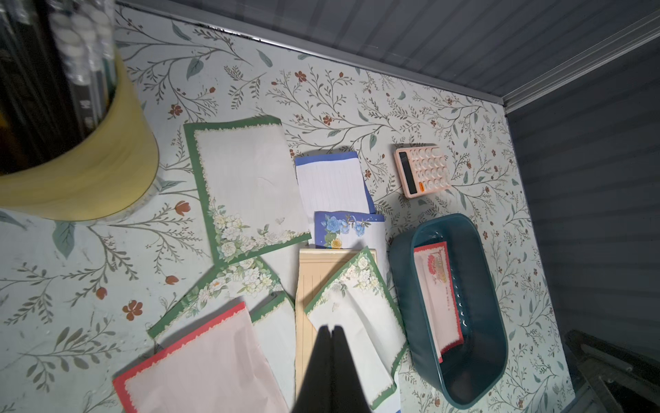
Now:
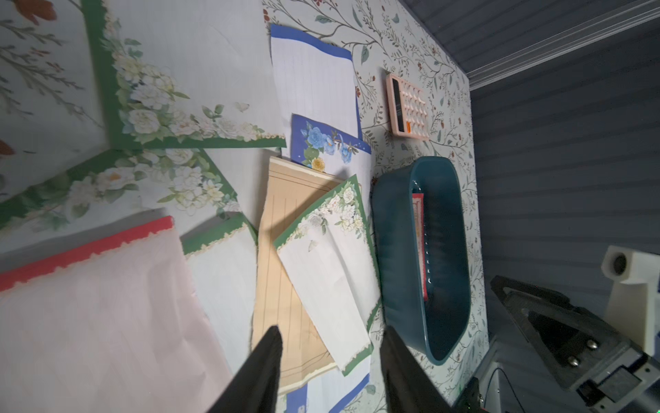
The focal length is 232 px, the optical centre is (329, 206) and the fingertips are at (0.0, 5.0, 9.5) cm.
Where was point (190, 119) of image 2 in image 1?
[251, 239]
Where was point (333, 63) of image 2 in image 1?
[342, 165]
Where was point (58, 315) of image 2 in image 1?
[197, 361]
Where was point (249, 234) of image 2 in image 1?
[289, 305]
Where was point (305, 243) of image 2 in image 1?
[329, 305]
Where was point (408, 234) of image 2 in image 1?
[415, 290]
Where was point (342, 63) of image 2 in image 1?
[349, 163]
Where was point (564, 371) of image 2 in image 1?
out of view
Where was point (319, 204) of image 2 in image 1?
[338, 275]
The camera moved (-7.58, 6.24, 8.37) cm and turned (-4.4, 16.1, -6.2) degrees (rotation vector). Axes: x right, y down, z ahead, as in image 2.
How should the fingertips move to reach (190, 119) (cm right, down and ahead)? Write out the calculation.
In image 1: (251, 239)
Lens distortion: small, but non-square pixels can throw off triangulation
Depth ≈ 17.0 cm
Right of the camera ≈ -10.2 cm
Down from the camera ≈ -6.0 cm
Offset = (right, down, depth) - fingertips = (-10.2, -6.0, 17.0) - (0.0, 5.0, 9.5) = (-10.2, -11.0, 7.5) cm
Between the fingers? no
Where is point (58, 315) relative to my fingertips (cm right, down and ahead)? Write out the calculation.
In image 1: (197, 361)
Lens distortion: small, but non-square pixels can throw off triangulation
Depth ≈ 12.1 cm
Right of the camera ≈ -14.2 cm
Down from the camera ≈ 5.4 cm
Offset = (right, down, depth) - fingertips = (-14.2, 5.4, 12.1) - (0.0, 5.0, 9.5) = (-14.2, 0.4, 2.6) cm
Between the fingers? no
